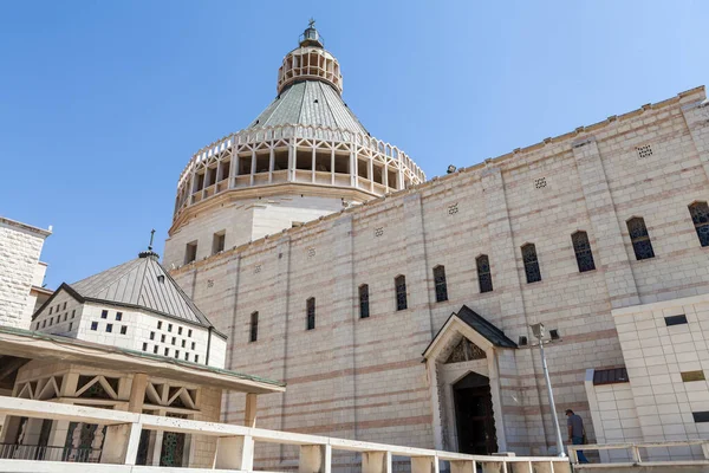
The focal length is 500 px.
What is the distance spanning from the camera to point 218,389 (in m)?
17.5

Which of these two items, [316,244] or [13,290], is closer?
[13,290]

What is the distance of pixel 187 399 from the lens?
16469mm

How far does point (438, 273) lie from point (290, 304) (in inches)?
341

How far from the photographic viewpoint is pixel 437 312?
21500 mm

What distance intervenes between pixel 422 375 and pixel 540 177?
9.75 m

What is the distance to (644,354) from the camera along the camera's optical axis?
15.2m

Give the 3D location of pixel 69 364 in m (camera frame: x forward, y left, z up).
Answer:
(14.12, 8.11, -3.65)

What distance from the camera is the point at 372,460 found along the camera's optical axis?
797 cm

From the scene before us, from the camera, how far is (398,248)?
2403cm

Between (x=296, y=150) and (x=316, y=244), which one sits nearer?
(x=316, y=244)

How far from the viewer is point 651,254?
58.4ft

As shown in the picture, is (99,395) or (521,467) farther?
(99,395)

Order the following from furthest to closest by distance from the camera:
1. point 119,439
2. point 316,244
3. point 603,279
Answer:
1. point 316,244
2. point 603,279
3. point 119,439

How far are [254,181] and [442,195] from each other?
17263 mm

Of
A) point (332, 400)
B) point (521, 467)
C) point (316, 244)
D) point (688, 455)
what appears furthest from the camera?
point (316, 244)

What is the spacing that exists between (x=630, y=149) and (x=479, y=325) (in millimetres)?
9174

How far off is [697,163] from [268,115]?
114 feet

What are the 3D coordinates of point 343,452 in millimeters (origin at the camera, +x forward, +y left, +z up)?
(21766, 492, -9454)

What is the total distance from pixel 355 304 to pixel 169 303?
8997mm

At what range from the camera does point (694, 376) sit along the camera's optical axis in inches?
565

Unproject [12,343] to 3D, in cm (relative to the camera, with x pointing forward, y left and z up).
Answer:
(1138, 784, -245)

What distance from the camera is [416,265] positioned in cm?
2280
